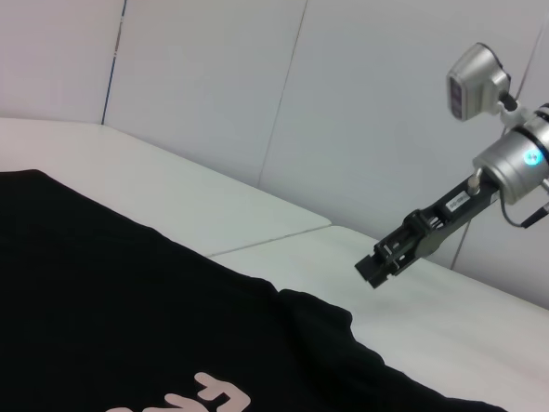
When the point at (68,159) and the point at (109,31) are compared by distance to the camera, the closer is the point at (68,159).
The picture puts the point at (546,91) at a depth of 772 millimeters.
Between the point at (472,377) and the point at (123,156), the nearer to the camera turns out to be the point at (472,377).
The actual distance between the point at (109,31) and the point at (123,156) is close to 273 millimeters.
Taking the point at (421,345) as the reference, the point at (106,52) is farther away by 501 millimeters.
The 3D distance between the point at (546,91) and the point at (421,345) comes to 424 millimeters.
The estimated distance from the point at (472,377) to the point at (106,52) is 854 millimeters.
